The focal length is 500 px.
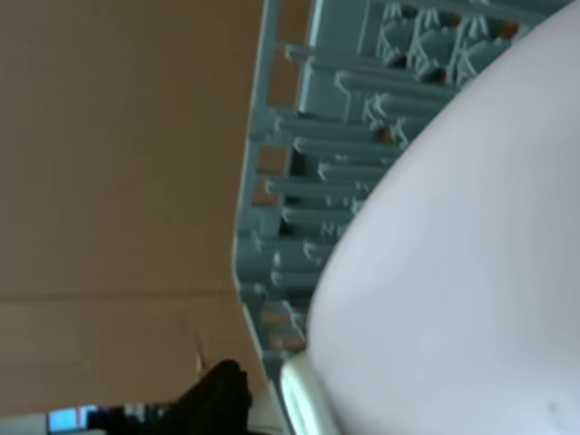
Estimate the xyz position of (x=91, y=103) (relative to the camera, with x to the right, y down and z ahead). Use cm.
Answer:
(-18.2, -10.6, 47.8)

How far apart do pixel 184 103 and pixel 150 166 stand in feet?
0.23

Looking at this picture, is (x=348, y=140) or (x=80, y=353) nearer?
(x=348, y=140)

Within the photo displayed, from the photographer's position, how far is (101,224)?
1.707 feet

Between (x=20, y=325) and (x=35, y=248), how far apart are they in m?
0.09

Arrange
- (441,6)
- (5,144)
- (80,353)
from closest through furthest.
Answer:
(441,6)
(5,144)
(80,353)

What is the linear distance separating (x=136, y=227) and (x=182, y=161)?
3.28 inches

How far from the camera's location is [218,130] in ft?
1.70

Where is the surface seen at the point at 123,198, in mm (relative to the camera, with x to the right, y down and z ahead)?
(-165, -19, 516)

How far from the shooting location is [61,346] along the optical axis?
55.5cm

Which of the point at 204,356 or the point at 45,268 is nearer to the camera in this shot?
the point at 45,268

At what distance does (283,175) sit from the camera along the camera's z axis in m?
0.46

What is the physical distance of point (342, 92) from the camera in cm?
42.7

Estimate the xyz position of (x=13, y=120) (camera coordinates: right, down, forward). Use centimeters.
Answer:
(-24.5, -8.7, 46.7)

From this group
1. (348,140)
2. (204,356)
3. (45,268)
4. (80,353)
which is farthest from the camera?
(204,356)

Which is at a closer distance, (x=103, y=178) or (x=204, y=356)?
(x=103, y=178)

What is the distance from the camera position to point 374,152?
1.295 ft

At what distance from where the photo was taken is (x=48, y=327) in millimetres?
543

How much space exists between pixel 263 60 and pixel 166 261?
0.829ft

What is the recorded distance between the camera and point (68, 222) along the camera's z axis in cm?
51.1

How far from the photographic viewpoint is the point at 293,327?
1.337ft

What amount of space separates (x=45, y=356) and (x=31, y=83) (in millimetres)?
282

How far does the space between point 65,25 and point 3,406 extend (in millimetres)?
399
